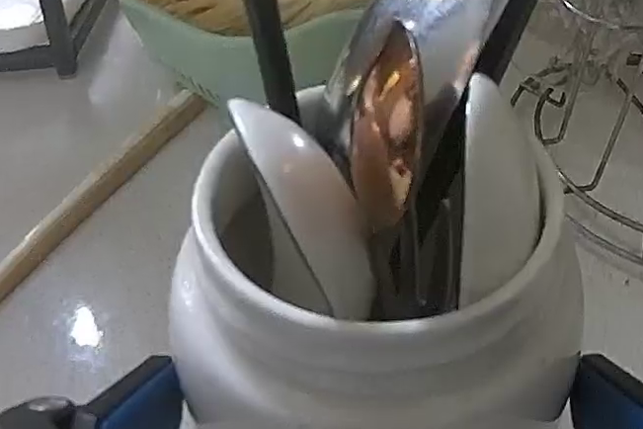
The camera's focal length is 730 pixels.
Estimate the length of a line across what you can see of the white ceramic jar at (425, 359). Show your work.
Real span: about 6.7 cm
Edge pixels: (171, 344), (574, 369)
Apparent span = sqrt((574 - 171)^2 + (369 - 344)^2) = 404 px
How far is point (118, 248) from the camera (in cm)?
28.8
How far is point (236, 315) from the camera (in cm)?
10.4
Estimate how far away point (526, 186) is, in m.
0.110
